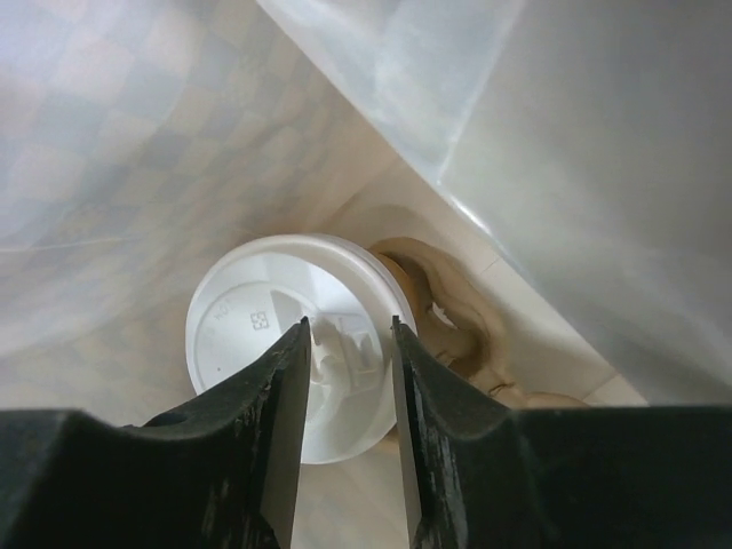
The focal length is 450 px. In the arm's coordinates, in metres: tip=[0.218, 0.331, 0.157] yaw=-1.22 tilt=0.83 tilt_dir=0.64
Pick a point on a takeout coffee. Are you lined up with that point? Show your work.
Takeout coffee: at (246, 320)
Going straight down, the gripper lands at: (351, 335)
Offset right in the image ~ -0.040 m
Offset up in the image ~ 0.003 m
Image right, in the arm's axes = (cos(yaw), sin(yaw)) = (cos(-1.22), sin(-1.22)) = (0.344, -0.939)
Image up, in the arm's axes = (-sin(yaw), cos(yaw)) = (0.939, 0.344)
Move = offset right * image right + offset up * image up = -0.040 * (0.344, -0.939) + 0.003 * (0.939, 0.344) = (-0.011, 0.039) m
New position = tip + move = (0.218, 0.331) + (-0.011, 0.039) = (0.207, 0.370) m
Length of the move = sqrt((-0.011)**2 + 0.039**2) = 0.041 m
Lined up (within 0.02 m)? 0.041 >= 0.02, so no
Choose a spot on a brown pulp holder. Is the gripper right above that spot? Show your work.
Brown pulp holder: at (452, 315)
Going straight down, the gripper lands at: (351, 335)
Offset right in the image ~ 0.021 m
Offset up in the image ~ -0.009 m, after correcting for the viewing angle (in raw pixels, the point is above the landing spot)
Image right, in the arm's axes = (cos(yaw), sin(yaw)) = (cos(-1.22), sin(-1.22)) = (0.344, -0.939)
Image up, in the arm's axes = (-sin(yaw), cos(yaw)) = (0.939, 0.344)
Move = offset right * image right + offset up * image up = 0.021 * (0.344, -0.939) + (-0.009) * (0.939, 0.344) = (-0.001, -0.023) m
New position = tip + move = (0.218, 0.331) + (-0.001, -0.023) = (0.217, 0.308) m
Length of the move = sqrt((-0.001)**2 + (-0.023)**2) = 0.023 m
Lined up (within 0.02 m)? 0.023 >= 0.02, so no
